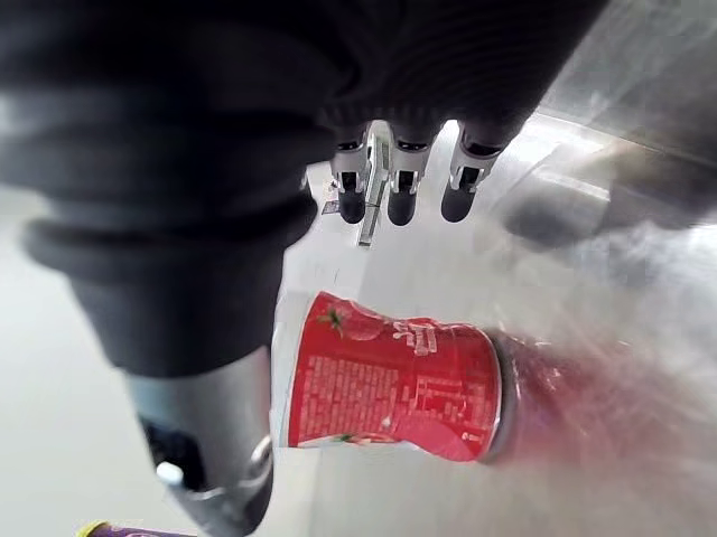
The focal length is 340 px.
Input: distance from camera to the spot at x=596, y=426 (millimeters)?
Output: Approximately 95mm
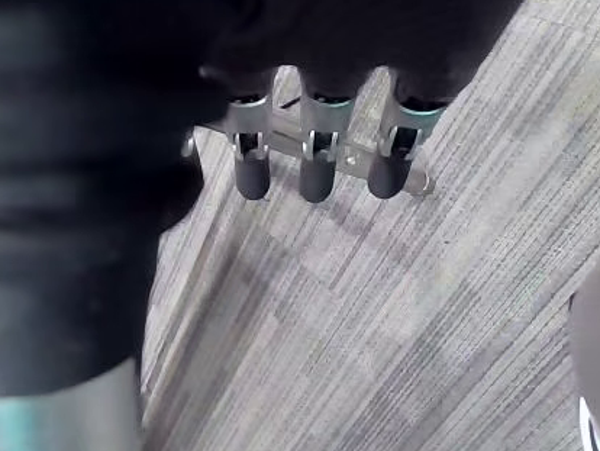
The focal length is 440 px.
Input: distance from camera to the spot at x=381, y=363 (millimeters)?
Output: Approximately 650mm
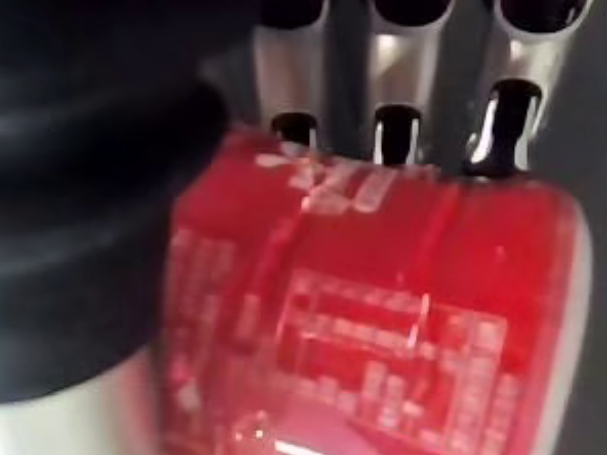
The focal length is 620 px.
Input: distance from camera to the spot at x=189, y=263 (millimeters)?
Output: Approximately 99mm
